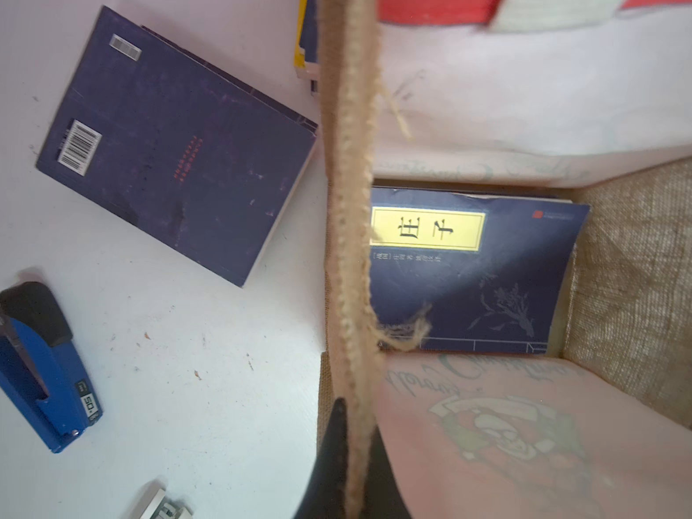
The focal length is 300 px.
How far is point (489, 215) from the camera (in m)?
0.232
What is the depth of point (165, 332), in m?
0.304
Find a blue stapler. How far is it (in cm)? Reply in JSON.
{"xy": [17, 336], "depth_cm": 27.9}
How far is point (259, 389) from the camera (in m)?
0.307
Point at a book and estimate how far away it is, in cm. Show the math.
Location: (176, 146)
Edge pixels: (68, 88), (283, 207)
Size in pixels = √((283 - 68)² + (207 - 88)²) = 246 px
Physical size ≈ 19.5 cm
Depth = focal length × physical size / size in pixels = 300 × 19.5 / 246 = 23.8 cm
